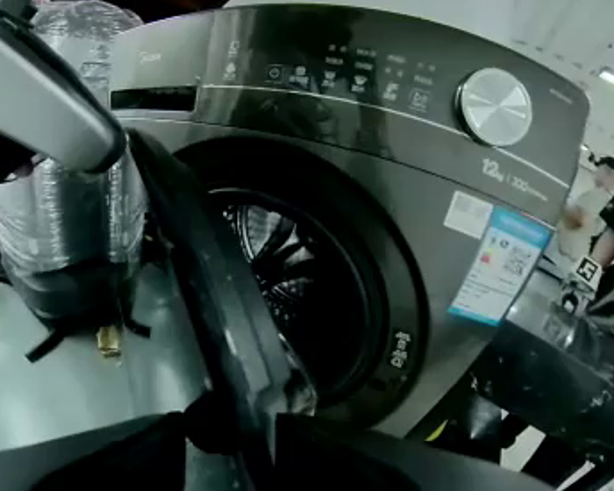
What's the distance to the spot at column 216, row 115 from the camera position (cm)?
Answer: Its depth is about 27.1cm.
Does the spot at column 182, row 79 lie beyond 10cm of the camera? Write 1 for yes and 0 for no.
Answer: 1
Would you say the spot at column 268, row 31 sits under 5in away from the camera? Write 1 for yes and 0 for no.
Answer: 0
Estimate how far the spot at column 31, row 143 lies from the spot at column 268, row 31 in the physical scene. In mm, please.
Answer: That's roughly 245mm.
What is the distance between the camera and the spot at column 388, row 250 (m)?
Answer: It's about 0.270m away.
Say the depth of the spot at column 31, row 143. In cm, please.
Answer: Roughly 6.9cm from the viewpoint.
